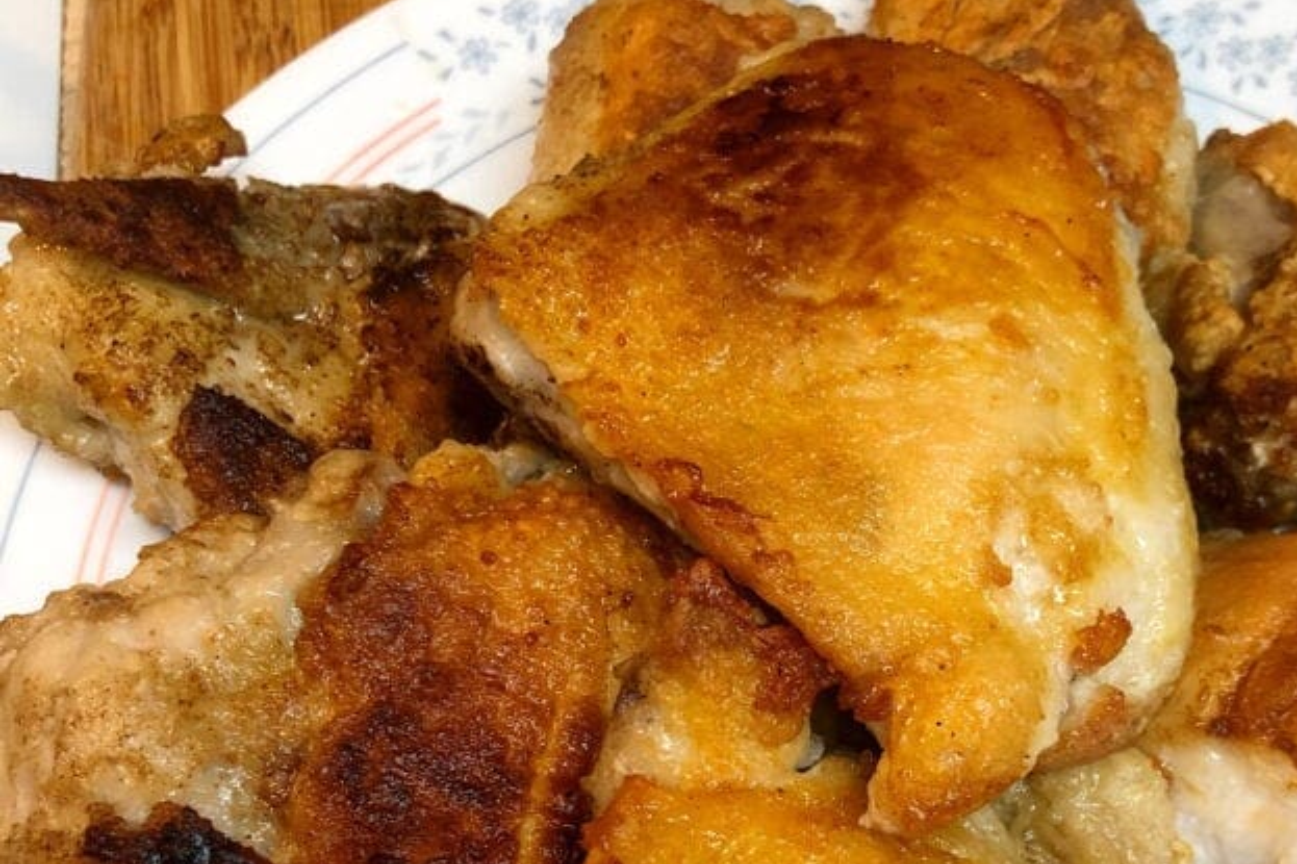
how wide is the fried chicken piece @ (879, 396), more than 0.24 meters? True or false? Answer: false
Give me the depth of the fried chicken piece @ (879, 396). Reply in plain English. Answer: The fried chicken piece @ (879, 396) appears at a camera distance of 358 millimeters.
